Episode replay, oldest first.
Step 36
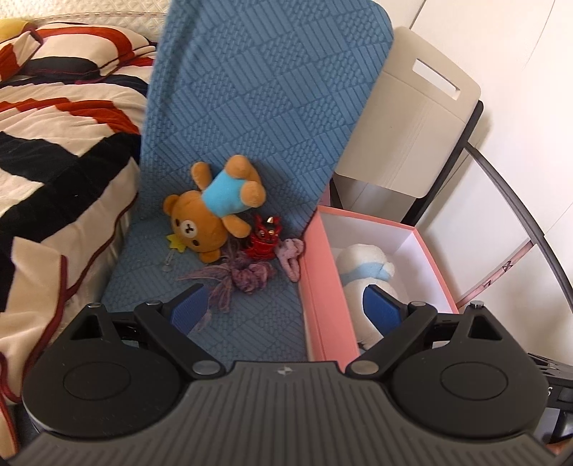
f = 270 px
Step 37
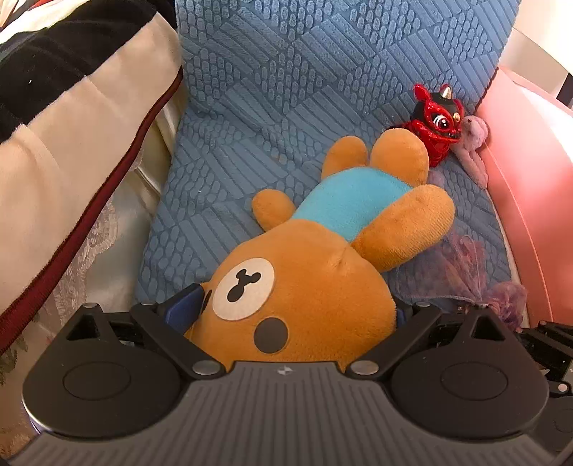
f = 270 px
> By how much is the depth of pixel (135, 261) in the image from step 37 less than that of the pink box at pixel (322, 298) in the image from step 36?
262 mm.
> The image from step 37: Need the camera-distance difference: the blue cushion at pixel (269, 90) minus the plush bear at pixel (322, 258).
156 mm.
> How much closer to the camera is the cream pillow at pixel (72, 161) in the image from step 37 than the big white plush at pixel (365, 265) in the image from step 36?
381 mm.
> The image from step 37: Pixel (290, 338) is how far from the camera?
94 mm.
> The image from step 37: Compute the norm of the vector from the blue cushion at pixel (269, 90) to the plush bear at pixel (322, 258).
228 mm.
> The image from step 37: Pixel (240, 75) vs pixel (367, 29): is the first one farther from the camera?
Yes.
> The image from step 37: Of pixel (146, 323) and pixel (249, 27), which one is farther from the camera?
Pixel (249, 27).
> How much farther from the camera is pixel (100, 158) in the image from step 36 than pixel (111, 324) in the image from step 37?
295 mm.
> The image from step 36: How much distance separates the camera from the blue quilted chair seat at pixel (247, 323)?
457 mm.
